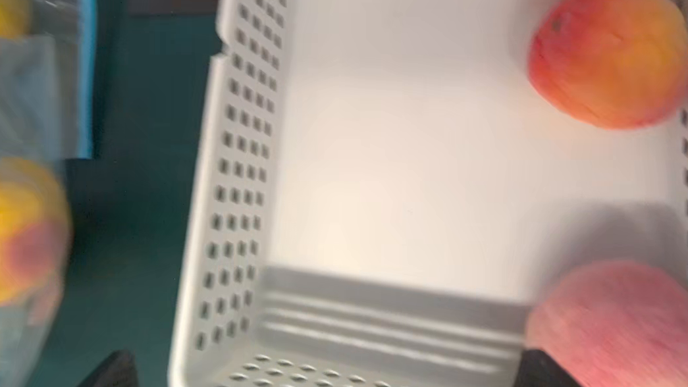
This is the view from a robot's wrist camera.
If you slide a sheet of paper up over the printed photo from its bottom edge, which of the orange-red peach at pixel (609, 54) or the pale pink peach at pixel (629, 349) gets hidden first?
The pale pink peach.

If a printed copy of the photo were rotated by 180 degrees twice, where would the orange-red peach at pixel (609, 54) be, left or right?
Right.

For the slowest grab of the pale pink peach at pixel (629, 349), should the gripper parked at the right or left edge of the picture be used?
Left.

